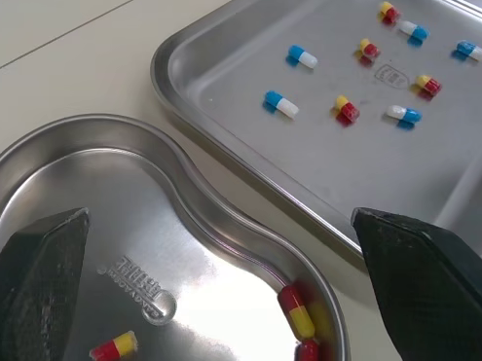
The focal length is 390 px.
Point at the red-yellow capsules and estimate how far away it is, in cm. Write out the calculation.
Location: (115, 346)
Endpoints: (94, 360), (136, 339)
Apparent span = sqrt((136 - 94)^2 + (360 - 339)^2) = 47 px
Actual span ≈ 1.8 cm
Distance from the camera = focal length * actual span / apparent span = 390 * 1.8 / 47 = 14.9 cm
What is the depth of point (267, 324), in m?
0.165
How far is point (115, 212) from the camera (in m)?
0.187
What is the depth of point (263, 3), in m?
0.276
